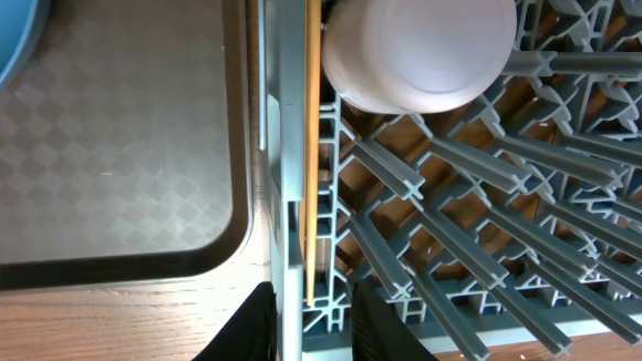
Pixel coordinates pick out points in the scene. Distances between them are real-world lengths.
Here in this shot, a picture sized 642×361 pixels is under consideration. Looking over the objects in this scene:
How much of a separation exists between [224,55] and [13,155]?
0.140 m

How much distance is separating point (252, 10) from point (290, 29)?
9.4 cm

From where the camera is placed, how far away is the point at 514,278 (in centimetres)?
30.6

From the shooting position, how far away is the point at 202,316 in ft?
0.889

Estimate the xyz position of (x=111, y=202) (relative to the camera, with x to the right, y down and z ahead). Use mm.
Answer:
(-136, 14, 226)

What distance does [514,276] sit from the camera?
30.8 centimetres

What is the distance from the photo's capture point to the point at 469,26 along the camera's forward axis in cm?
12.4

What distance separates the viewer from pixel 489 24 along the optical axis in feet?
0.407

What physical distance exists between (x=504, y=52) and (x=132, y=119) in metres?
0.198

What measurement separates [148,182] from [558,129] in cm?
28.6

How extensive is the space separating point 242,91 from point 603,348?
1.401 feet

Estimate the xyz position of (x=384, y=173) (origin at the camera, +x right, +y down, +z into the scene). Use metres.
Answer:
(0.032, -0.004, 0.182)

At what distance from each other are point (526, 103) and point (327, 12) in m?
0.155

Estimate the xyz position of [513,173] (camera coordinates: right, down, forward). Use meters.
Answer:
(0.090, -0.003, 0.171)

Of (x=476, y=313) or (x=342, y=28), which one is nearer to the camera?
(x=342, y=28)

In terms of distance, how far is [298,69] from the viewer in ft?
0.418

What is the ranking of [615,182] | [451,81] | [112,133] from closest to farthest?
[451,81] → [615,182] → [112,133]

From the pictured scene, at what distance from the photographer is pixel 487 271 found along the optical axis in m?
0.191

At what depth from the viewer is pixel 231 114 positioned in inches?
8.69

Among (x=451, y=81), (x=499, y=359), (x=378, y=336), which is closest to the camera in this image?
(x=378, y=336)

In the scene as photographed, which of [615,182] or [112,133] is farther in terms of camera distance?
[112,133]

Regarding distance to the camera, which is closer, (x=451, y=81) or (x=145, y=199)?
(x=451, y=81)

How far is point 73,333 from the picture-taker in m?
0.255
